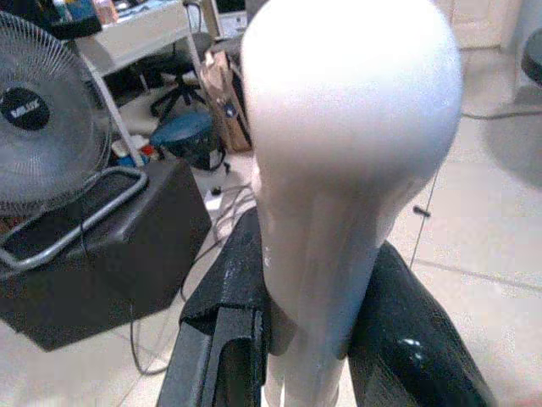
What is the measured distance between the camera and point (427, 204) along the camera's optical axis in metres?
1.071

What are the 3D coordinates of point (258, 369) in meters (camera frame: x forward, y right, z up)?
(0.061, -0.003, -0.029)

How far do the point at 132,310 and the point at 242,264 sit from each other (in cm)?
96.4

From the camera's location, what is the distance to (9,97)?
69.8 centimetres

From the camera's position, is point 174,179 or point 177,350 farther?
point 174,179

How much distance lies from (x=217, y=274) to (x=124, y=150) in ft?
4.477

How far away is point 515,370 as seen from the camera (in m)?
0.696

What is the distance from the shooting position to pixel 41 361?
34.83 inches

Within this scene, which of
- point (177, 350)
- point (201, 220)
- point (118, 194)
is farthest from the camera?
point (201, 220)

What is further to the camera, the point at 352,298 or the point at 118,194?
the point at 118,194

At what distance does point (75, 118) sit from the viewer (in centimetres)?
81.0

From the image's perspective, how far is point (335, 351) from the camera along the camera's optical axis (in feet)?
0.234

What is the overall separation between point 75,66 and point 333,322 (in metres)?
0.971

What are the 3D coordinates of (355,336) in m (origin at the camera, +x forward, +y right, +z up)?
(0.068, 0.016, -0.026)

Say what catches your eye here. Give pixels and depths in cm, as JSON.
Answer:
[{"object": "broom handle", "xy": [339, 162], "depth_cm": 5.2}]

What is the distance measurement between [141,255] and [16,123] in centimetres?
38.6

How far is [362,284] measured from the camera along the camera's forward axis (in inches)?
2.40

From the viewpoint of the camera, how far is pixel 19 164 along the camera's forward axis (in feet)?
2.350
